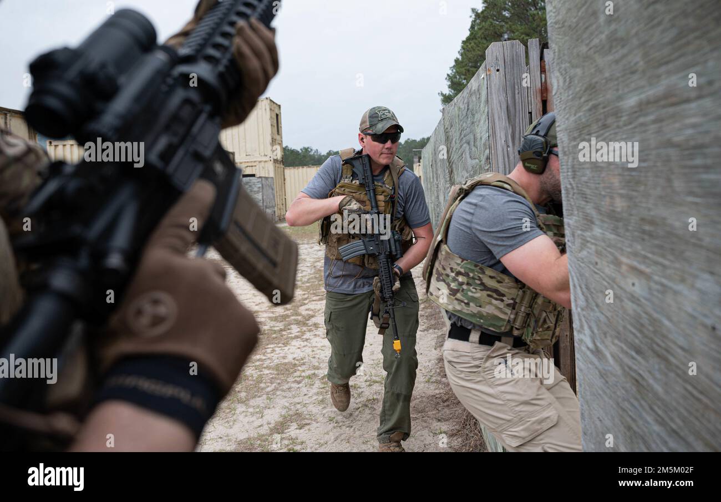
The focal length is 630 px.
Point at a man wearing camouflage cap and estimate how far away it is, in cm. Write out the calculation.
Location: (363, 270)
Edge pixels: (363, 115), (381, 449)
Apparent span = √((381 − 363)² + (449 − 115)²) = 334 px
Real span ≈ 170.5 cm
Distance = focal length × real span / apparent span = 630 × 170.5 / 334 = 321.6 cm
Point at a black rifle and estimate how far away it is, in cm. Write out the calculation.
Location: (377, 247)
Edge pixels: (360, 156), (399, 356)
Apparent span = √((399 − 360)² + (356 − 156)²) = 204 px
Real span ≈ 100.9 cm
Distance = focal length × real span / apparent span = 630 × 100.9 / 204 = 311.6 cm
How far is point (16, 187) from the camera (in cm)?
133.4
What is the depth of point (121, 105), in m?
1.218
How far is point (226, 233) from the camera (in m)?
1.384
